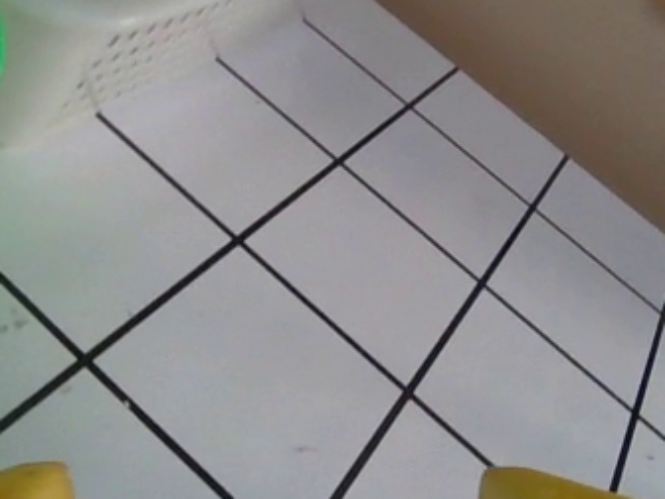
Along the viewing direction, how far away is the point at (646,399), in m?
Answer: 0.428
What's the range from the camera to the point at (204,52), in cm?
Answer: 40.0
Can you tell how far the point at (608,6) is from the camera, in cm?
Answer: 57.8
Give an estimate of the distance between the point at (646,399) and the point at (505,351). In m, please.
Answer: 0.090
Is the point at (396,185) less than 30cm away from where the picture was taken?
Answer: nope
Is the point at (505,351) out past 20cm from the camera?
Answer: yep
